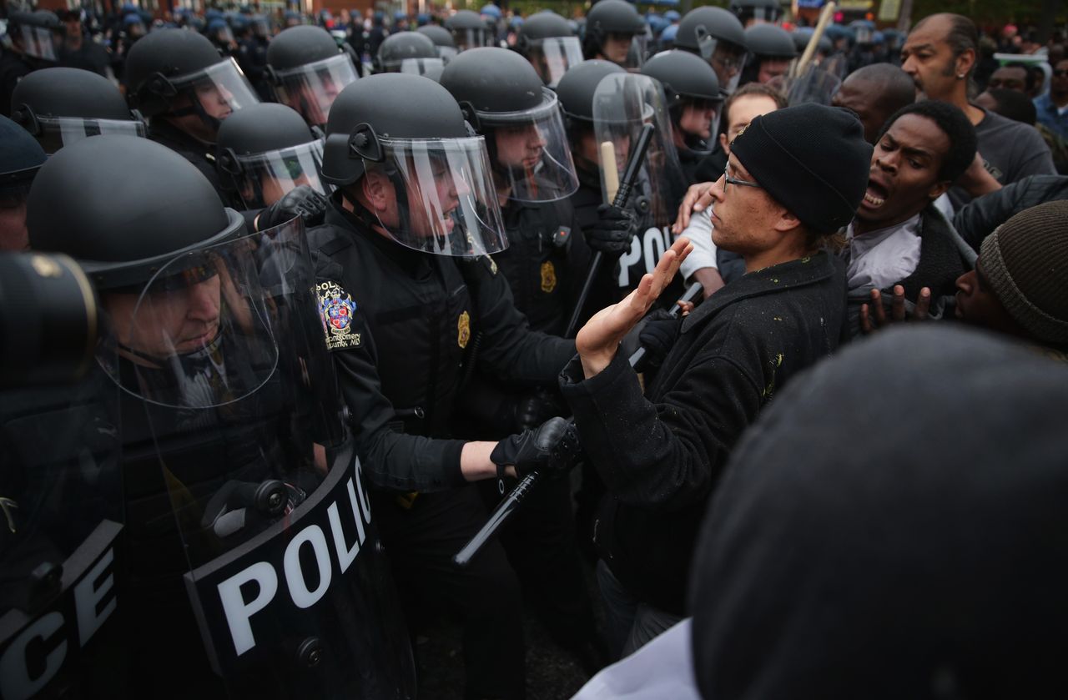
Prompt: Please check if the black helmet at pixel [133, 221]'s width goes beyond 9 centimeters.
Response: Yes

Prompt: what depth is the dark clothing at pixel [695, 413] at
(Unit: cm) Answer in a sentence.
Response: The estimated depth of the dark clothing at pixel [695, 413] from the camera is 128 centimeters.

Prompt: distance the black helmet at pixel [133, 221] and the dark clothing at pixel [695, 413]
(Unit: cm) Answer in a sentence.
Response: The distance of the black helmet at pixel [133, 221] from the dark clothing at pixel [695, 413] is about 86 centimeters.

Prompt: Give your best guess for how wide the dark knit cap at pixel [808, 162] is. (Unit: cm) Answer in a sentence.
Response: The dark knit cap at pixel [808, 162] is approximately 21 centimeters in width.

Prompt: The black helmet at pixel [133, 221] — how long is it? (Unit: cm) Answer in a sentence.
Response: Taking its longest dimension, the black helmet at pixel [133, 221] measures about 31 centimeters.

Prompt: At what distance from the camera does the black helmet at pixel [133, 221] appear? (Unit: cm) Answer in a sentence.
Response: In camera coordinates, the black helmet at pixel [133, 221] has a depth of 120 centimeters.

